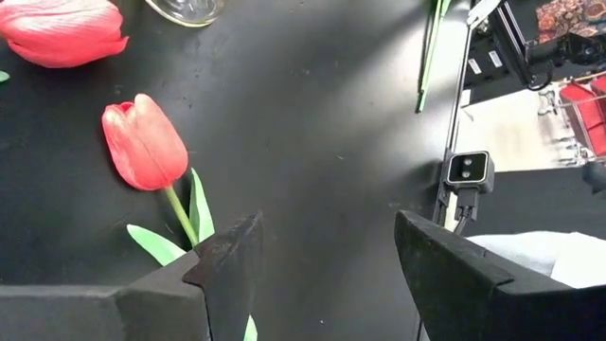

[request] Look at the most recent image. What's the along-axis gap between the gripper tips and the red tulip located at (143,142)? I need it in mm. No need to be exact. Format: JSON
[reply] {"value_mm": 55}
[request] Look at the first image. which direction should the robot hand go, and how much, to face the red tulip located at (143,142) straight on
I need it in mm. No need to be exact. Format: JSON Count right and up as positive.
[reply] {"right_mm": -93, "up_mm": 17}
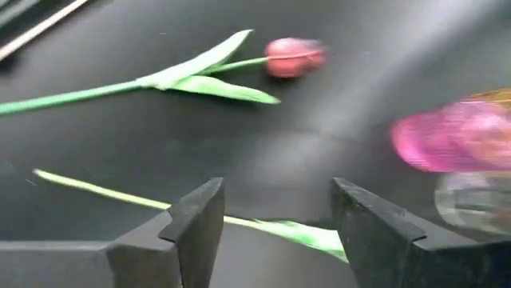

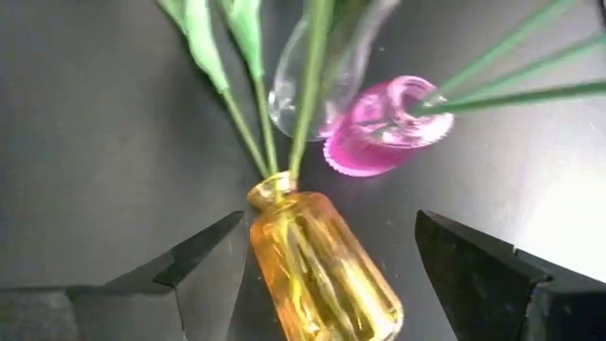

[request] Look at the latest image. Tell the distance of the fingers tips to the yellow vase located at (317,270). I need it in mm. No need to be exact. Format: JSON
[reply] {"value_mm": 55}
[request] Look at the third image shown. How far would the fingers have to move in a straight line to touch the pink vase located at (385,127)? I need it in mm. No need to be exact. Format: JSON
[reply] {"value_mm": 83}
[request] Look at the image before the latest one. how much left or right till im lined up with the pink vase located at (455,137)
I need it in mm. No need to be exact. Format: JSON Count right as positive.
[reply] {"right_mm": 145}
